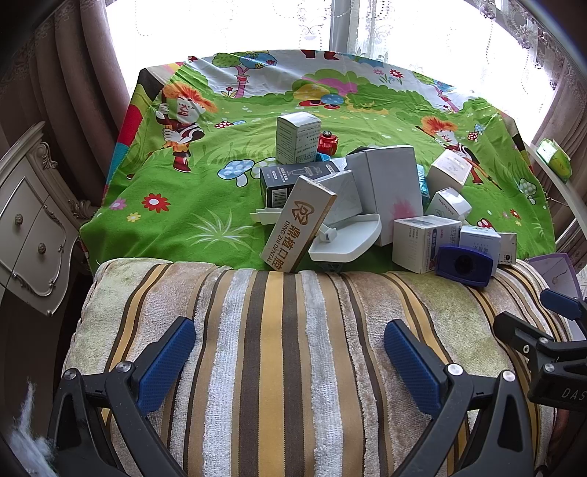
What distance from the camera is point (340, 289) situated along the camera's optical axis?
0.13m

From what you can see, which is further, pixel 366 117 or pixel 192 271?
pixel 366 117

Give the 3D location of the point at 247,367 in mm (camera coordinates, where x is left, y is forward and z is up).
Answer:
(18, 86, -48)

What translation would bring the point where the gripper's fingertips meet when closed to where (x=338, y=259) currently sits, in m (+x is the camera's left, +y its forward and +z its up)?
(-0.033, 0.019, 0.031)

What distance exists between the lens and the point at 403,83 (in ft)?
1.48

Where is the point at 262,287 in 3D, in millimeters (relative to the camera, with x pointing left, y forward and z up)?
(15, 127, -19)

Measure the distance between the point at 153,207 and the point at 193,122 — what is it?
0.776 ft

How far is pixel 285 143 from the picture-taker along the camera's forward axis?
25.8cm

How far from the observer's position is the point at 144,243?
0.633ft

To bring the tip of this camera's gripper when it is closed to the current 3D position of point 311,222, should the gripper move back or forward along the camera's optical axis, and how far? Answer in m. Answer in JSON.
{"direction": "forward", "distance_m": 0.037}

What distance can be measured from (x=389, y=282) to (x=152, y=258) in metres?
0.18

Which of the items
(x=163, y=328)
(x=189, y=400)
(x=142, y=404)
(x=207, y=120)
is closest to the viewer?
(x=142, y=404)

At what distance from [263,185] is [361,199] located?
9.6 cm

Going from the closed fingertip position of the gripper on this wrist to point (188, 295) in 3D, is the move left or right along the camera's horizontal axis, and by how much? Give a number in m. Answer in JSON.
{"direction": "left", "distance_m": 0.058}

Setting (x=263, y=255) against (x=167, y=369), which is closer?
(x=167, y=369)

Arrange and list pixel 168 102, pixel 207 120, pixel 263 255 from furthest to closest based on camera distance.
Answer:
pixel 207 120, pixel 168 102, pixel 263 255

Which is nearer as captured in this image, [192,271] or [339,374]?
[339,374]

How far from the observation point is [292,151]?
256 mm

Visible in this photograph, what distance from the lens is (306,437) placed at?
61 millimetres

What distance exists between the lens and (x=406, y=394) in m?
0.07

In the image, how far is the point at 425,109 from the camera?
0.43 meters

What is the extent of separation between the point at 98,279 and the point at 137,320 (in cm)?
8.6

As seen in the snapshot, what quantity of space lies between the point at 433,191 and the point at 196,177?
1.038ft

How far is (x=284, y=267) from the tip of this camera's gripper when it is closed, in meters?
0.06

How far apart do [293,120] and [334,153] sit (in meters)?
0.10

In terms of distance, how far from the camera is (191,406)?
7.0cm

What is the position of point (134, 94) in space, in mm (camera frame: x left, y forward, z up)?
(248, 228, 255)
